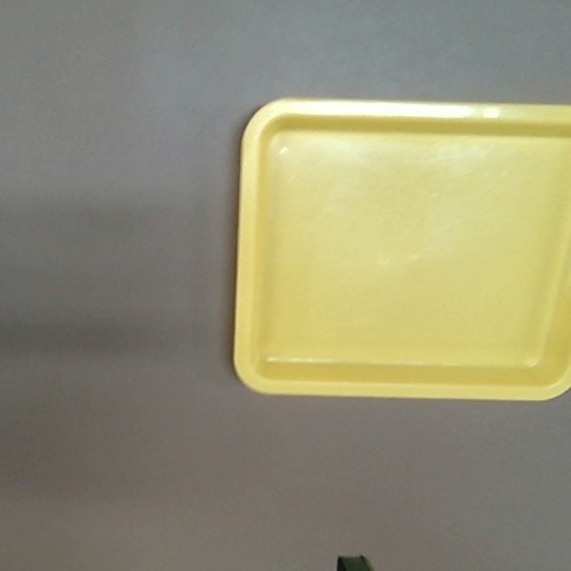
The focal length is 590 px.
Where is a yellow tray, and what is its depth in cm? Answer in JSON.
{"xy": [428, 243], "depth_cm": 53.6}
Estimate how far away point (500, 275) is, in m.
0.55
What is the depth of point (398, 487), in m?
0.63
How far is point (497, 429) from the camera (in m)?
0.60
